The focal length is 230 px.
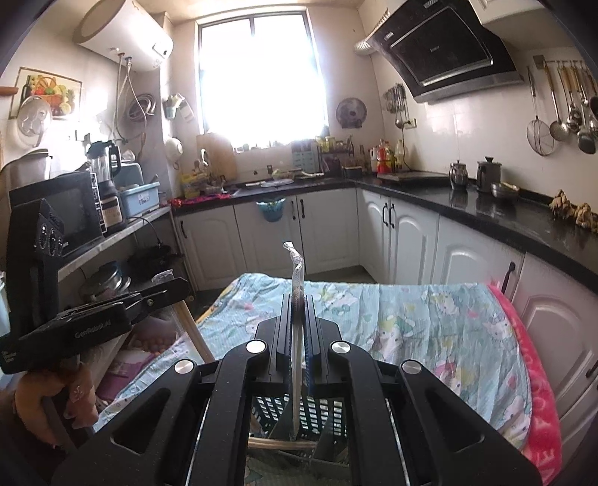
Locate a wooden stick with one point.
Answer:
(280, 443)

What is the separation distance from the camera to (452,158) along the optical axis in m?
1.122

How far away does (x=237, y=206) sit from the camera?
1.418 metres

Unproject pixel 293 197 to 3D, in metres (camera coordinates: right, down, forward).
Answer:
(-0.021, -0.307, 1.449)

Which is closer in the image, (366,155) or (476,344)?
(476,344)

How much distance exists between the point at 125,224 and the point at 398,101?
206.2 centimetres

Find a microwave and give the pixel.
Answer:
(64, 209)

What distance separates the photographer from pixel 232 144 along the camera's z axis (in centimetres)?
181.9

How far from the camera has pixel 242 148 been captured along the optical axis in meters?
1.838

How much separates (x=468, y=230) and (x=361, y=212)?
0.923m

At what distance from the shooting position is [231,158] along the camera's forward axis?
179.4cm

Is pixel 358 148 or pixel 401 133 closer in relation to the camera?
pixel 401 133

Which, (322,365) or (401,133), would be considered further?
(401,133)

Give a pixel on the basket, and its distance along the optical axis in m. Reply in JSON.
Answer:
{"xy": [321, 411], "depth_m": 0.215}

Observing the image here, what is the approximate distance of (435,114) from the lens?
1.151 m

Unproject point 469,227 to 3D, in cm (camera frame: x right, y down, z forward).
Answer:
(52.7, -5.7, 55.8)

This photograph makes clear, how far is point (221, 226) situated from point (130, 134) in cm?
107.5

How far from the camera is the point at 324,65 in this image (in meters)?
1.631

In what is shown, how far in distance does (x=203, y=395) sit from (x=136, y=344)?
118.4 cm

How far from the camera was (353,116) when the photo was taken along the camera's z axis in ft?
5.816
